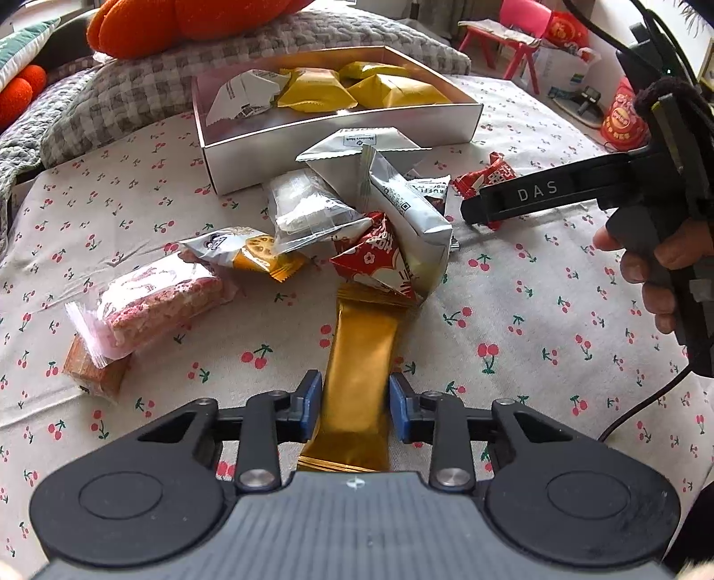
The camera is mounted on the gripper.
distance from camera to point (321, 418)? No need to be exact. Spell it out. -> one hundred thirty-six millimetres
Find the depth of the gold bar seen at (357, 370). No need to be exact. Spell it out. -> one hundred forty-nine millimetres
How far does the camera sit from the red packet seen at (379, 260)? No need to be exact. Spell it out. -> one hundred seventy-two millimetres
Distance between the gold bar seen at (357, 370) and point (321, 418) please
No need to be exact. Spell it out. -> twenty-eight millimetres
